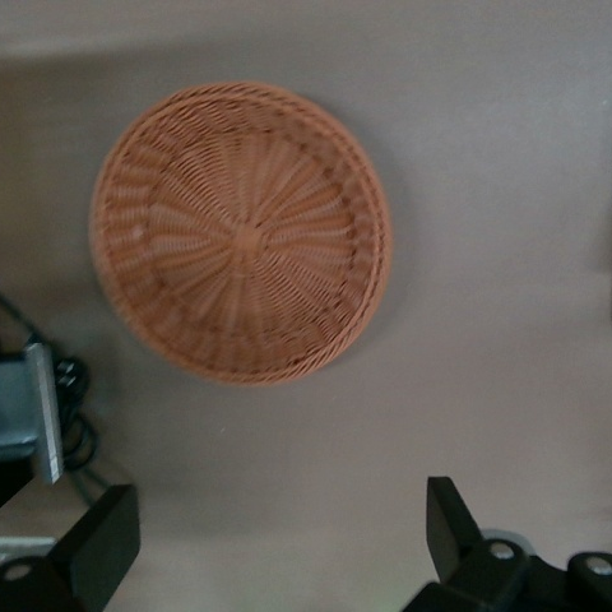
check: width of the basket near (x=241, y=236) < 40 cm?
A. No
B. Yes
B
What depth does the camera see the basket near (x=241, y=236) at?
A. 36.2 cm
B. 51.9 cm
C. 74.4 cm
B
